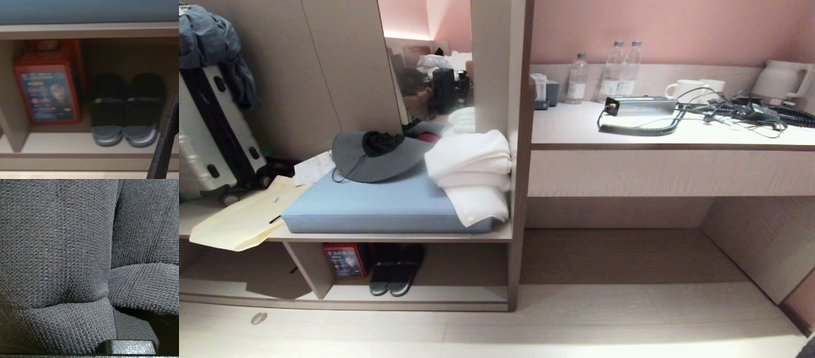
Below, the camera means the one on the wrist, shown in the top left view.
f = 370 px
straight-line distance the surface at [67, 15] to the surface at [65, 99] (cm)	30.1
straight-line distance the surface at [89, 161] to the surface at [19, 58] (cm)	31.4
straight-line distance the surface at [143, 0] to the surface at [87, 130] (cm)	43.1
